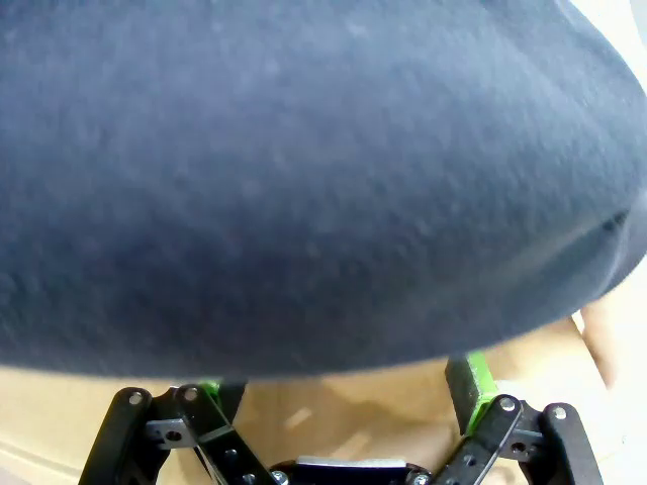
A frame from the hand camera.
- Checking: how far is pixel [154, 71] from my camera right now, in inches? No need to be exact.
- 2 inches.
